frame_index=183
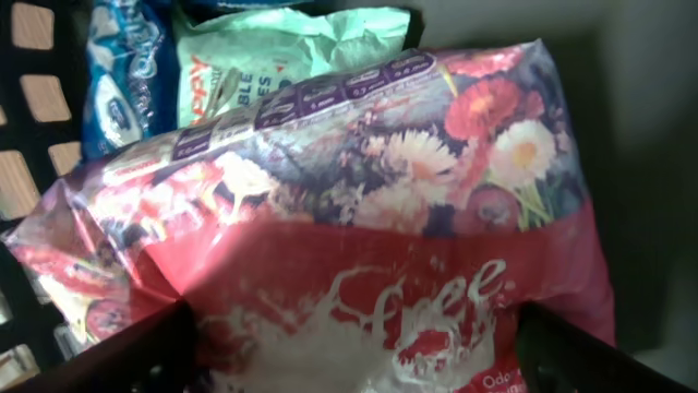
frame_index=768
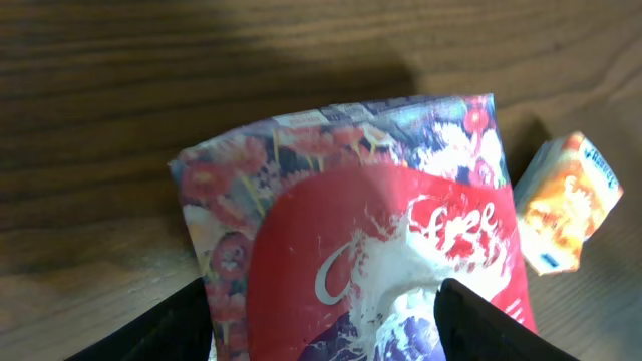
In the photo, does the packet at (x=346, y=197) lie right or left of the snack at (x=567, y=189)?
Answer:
left
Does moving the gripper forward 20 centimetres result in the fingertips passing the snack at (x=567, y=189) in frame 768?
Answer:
yes
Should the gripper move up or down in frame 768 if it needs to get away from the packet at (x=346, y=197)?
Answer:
down
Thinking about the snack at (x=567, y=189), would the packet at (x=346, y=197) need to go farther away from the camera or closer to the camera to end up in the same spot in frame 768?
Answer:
farther
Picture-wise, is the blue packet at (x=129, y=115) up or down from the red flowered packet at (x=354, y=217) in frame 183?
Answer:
up
